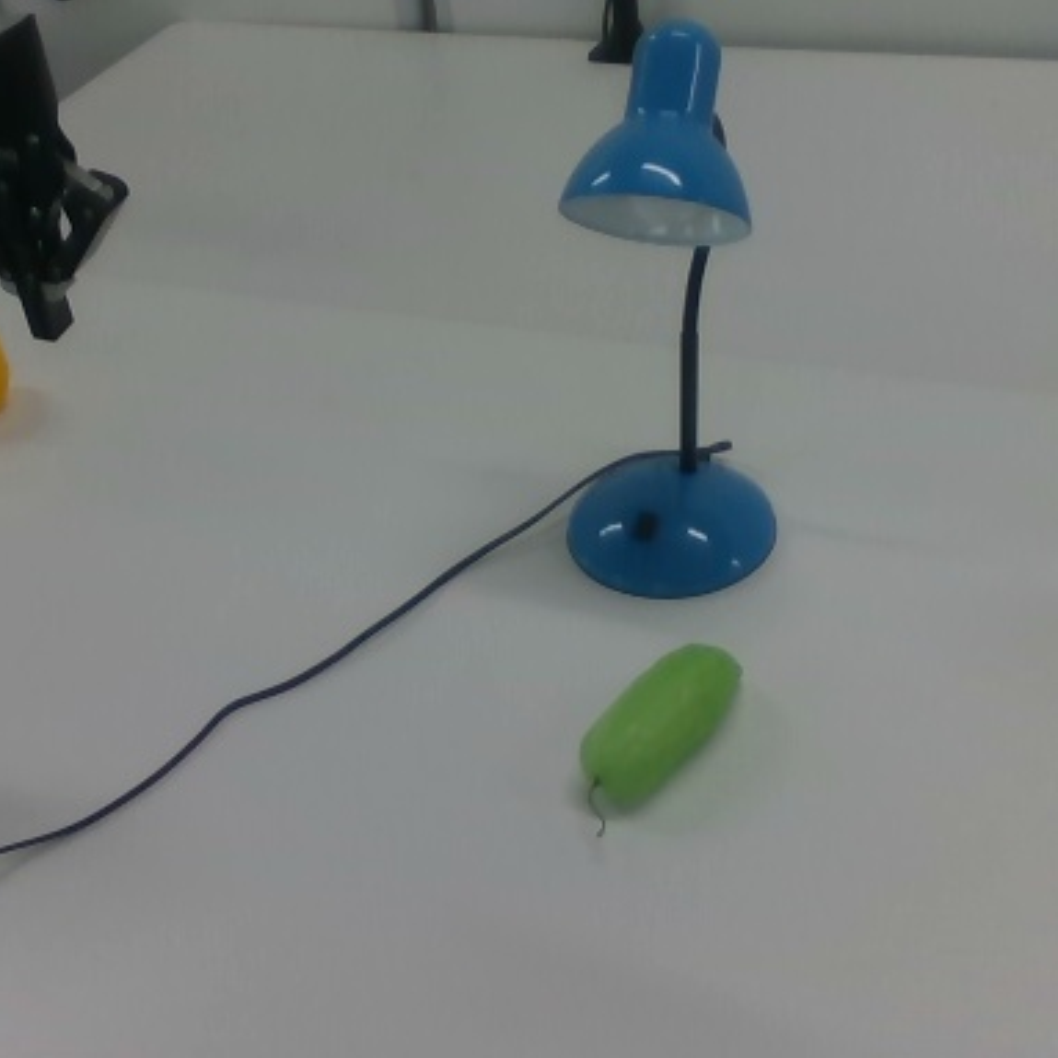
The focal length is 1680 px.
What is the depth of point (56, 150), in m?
0.824
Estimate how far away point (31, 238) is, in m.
0.847
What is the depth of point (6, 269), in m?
0.868
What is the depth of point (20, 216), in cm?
83.4
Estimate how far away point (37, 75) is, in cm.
80.2
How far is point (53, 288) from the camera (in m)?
0.874
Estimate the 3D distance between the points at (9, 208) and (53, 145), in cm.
4.1
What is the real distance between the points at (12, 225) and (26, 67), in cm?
8.6
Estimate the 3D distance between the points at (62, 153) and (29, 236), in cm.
4.8
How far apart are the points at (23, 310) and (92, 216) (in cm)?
8.9
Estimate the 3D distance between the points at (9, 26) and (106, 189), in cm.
8.9
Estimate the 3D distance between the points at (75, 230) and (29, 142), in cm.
5.0
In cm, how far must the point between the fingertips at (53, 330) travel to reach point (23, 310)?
2.3
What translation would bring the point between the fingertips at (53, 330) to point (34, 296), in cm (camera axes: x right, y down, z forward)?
-0.4, -1.6, -2.7
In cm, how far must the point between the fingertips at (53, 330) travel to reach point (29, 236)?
7.3
